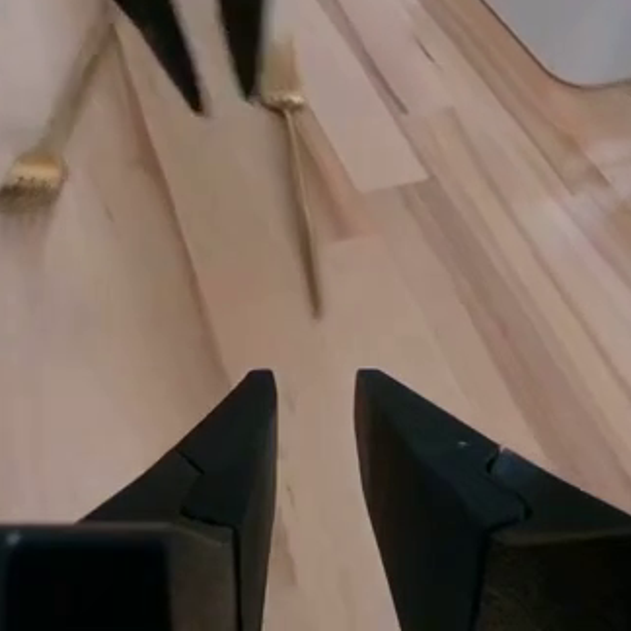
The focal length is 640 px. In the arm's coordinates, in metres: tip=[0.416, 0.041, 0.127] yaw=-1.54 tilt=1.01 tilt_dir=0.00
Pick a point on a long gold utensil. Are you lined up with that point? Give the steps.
Long gold utensil: pixel (37, 174)
Spot straight below the gripper: (279, 576)
Error right in the image ≈ -0.119 m
Error up in the image ≈ 0.180 m
Image right, in the arm's axes = (cos(yaw), sin(yaw)) = (cos(-1.54), sin(-1.54)) = (0.031, -1.000)
Image up, in the arm's axes = (-sin(yaw), cos(yaw)) = (1.000, 0.031)
Move = error right × image right + error up × image up = -0.119 × (0.031, -1.000) + 0.180 × (1.000, 0.031) = (0.176, 0.125) m
New position = tip + move = (0.416, 0.041) + (0.176, 0.125) = (0.592, 0.166) m
Length of the move = √(0.176² + 0.125²) = 0.216 m
Lined up (within 0.02 m)? 0.216 ≥ 0.02, so no
